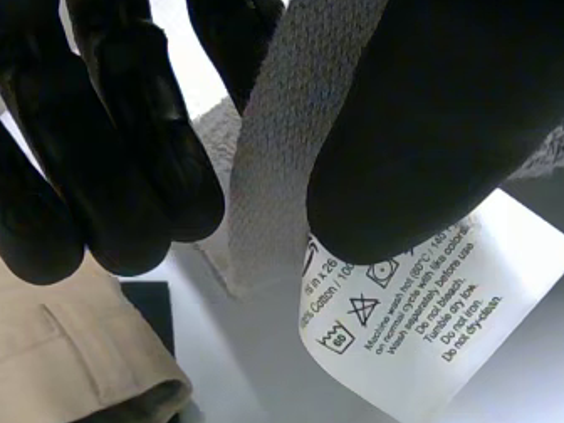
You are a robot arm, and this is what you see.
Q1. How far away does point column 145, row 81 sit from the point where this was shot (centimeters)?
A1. ~13.8 centimetres

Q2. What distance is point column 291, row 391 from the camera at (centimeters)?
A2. ~25.8 centimetres

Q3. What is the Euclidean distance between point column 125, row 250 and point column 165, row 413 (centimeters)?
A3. ~12.2 centimetres

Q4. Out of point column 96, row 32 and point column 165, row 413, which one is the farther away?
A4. point column 165, row 413

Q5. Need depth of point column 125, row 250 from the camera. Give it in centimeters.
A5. ~12.4 centimetres

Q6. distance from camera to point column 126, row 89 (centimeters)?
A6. ~13.7 centimetres

